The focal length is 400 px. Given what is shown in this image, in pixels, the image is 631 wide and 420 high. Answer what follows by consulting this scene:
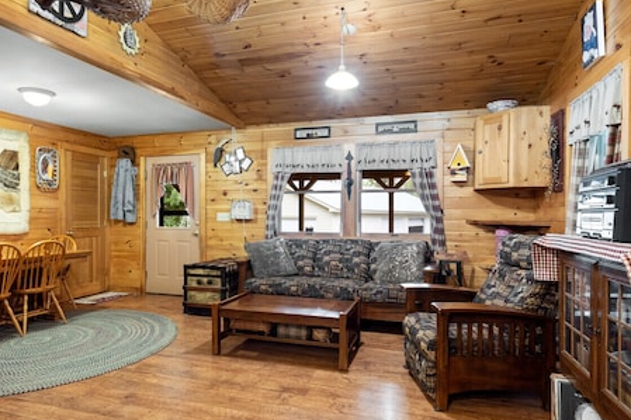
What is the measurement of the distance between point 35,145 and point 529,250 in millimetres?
5374

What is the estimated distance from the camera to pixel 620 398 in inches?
58.6

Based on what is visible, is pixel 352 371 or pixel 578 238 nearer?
pixel 578 238

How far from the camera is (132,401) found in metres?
2.41

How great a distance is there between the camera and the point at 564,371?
2079mm

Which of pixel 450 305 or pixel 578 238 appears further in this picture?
pixel 450 305

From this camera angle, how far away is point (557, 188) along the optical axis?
3.50 m

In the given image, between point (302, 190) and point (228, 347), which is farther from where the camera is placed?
point (302, 190)

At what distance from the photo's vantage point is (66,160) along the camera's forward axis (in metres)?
5.21

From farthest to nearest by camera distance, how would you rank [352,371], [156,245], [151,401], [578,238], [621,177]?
[156,245]
[352,371]
[151,401]
[578,238]
[621,177]

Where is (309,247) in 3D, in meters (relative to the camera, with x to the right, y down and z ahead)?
(-0.07, 0.46, 4.78)

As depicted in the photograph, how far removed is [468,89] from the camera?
4.23 m

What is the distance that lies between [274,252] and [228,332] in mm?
1447

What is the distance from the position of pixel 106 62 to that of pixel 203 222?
8.82 ft

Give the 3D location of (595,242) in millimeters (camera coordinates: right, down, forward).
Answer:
(1134, 134, 1656)

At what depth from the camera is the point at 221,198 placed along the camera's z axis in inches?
215

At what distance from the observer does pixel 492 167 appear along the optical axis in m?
4.00

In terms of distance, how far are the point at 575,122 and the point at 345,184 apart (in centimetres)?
248

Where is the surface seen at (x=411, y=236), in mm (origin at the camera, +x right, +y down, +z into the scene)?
(1127, 323, 4777)

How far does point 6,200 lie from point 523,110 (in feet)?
17.9

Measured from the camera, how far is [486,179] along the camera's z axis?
4.07 meters

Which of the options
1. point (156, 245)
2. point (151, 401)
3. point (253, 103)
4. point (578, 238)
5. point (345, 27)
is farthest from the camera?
point (156, 245)

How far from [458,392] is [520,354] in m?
0.43
